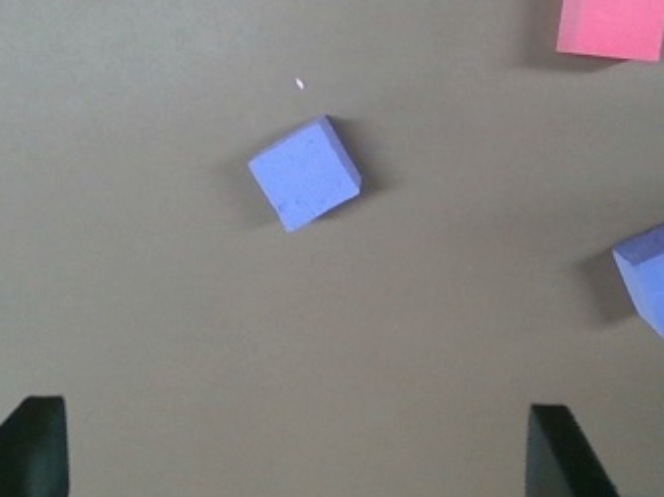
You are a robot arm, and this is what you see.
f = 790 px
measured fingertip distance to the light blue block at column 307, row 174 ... 16.2 inches.
